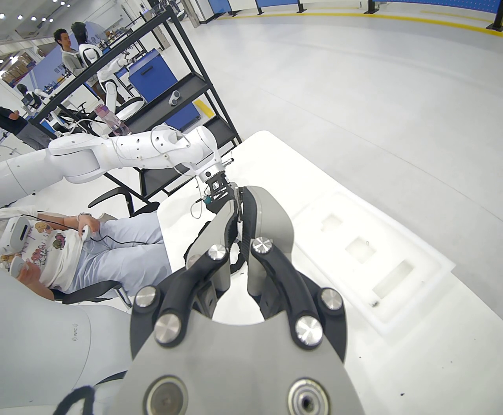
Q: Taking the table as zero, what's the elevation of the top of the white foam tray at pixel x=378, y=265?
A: 1.5in
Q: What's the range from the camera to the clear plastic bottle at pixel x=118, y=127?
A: 41.4in
